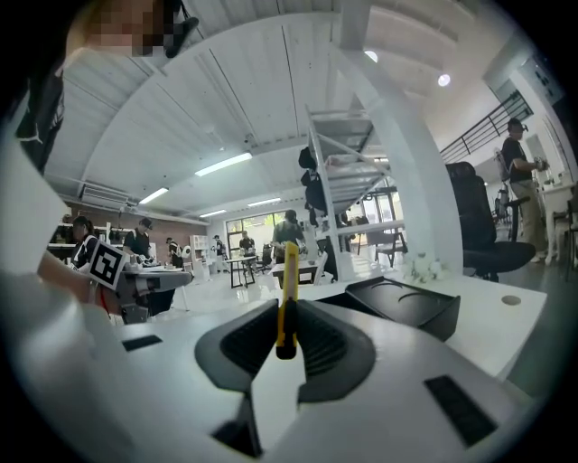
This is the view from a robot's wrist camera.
* **foreground pick, the black box at column 403, row 306 vs point column 330, row 216:** the black box at column 403, row 306
* **the black box at column 403, row 306 → the yellow utility knife at column 287, row 304 length:** 0.27 m
* **point column 193, row 243 range from camera:** 4.21 m
* **the yellow utility knife at column 287, row 304 depth:** 0.11 m
* **point column 254, row 297 z distance from camera:** 2.55 m
* **point column 284, row 135 depth (from camera):** 2.18 m
* **point column 261, row 168 z distance from camera:** 3.16 m
* **camera-to-point column 395, row 237 distance:** 1.35 m
